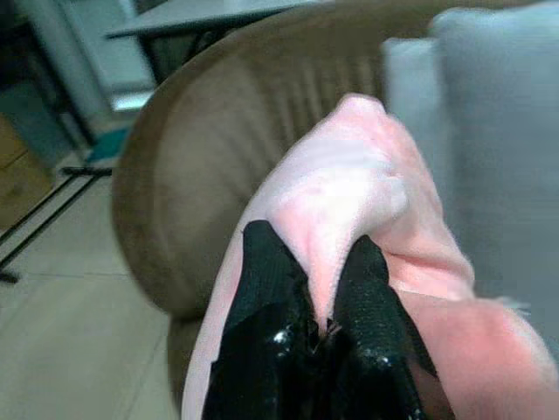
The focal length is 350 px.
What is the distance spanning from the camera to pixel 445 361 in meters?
0.06

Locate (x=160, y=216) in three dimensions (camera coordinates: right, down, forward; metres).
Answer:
(-0.165, 0.013, 0.485)

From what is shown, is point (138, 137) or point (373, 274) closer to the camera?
point (373, 274)

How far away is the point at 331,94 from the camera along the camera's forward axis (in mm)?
613

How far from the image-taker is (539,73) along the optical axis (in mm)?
259

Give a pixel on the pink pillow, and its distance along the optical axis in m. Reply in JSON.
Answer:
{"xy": [349, 201], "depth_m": 0.075}

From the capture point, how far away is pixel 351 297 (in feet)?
0.20

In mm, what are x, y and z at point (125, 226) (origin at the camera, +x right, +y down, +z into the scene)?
(-213, 26, 482)

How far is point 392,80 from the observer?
1.810ft

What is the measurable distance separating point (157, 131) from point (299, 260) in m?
0.51

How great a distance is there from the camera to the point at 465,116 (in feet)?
0.98

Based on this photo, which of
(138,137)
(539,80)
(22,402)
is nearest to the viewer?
(539,80)

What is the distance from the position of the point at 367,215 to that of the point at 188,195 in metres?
0.46

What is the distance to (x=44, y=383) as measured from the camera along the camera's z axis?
951 mm

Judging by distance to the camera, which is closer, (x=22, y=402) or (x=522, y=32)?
(x=522, y=32)

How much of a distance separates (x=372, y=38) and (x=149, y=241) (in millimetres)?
487

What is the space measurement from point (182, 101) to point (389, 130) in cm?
43.2

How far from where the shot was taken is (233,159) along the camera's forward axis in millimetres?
573
